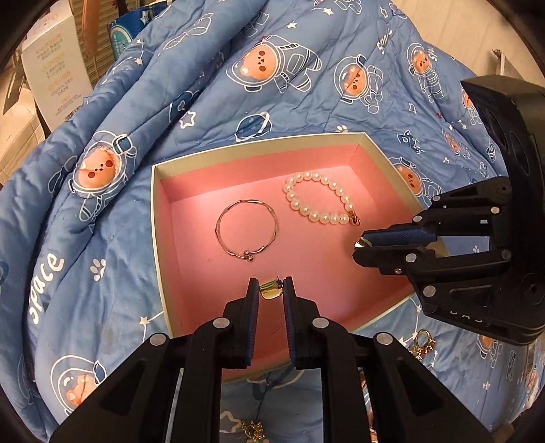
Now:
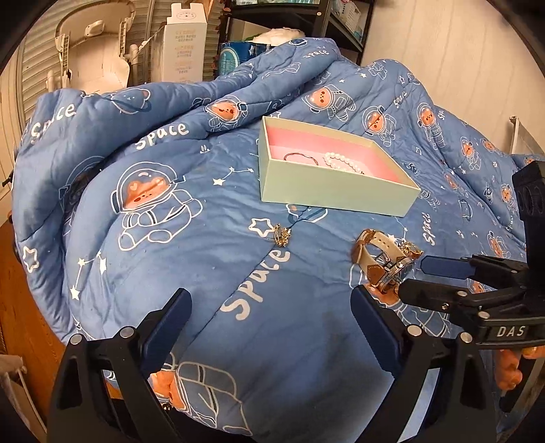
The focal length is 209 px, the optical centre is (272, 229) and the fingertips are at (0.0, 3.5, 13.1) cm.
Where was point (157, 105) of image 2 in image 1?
[9, 251]
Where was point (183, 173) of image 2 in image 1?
[96, 356]
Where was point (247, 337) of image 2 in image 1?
out of view
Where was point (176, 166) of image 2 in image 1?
[83, 348]
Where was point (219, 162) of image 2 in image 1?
[123, 312]
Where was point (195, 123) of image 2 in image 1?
[64, 238]
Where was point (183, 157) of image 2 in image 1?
[80, 324]
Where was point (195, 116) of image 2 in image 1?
[59, 219]
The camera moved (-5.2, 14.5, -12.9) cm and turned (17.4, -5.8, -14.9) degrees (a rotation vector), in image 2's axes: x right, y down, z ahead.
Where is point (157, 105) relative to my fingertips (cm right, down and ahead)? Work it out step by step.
In image 1: (9, 251)
Lens distortion: too large to triangulate
Depth by eye ≈ 20.4 cm
Right of the camera ≈ -14.8 cm
Down from the camera ≈ -16.0 cm
From the fingertips = (right, down, depth) - fingertips = (-14.8, -16.0, 20.4) - (0.0, 3.5, 13.1) = (-14.8, -19.5, 7.3) cm
Between the fingers? no
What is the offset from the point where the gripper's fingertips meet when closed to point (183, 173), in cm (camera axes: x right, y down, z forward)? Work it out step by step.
In image 1: (96, 356)
Lens distortion: too large to triangulate
Depth by eye ≈ 20.6 cm
Right of the camera ≈ -9.5 cm
Down from the camera ≈ -6.0 cm
From the fingertips = (right, down, depth) - fingertips = (-9.5, -6.0, 20.6) - (0.0, 3.5, 13.1) = (-9.5, -9.5, 7.5) cm
Between the fingers? no
